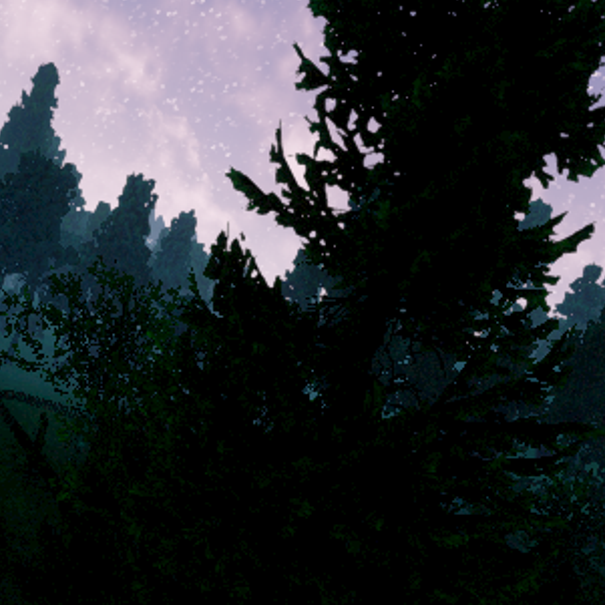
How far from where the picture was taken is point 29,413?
71.0 meters

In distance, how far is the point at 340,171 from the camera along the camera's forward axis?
39.1ft

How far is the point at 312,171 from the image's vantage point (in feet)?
35.4

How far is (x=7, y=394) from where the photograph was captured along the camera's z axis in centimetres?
6991

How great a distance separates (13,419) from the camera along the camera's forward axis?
197 ft
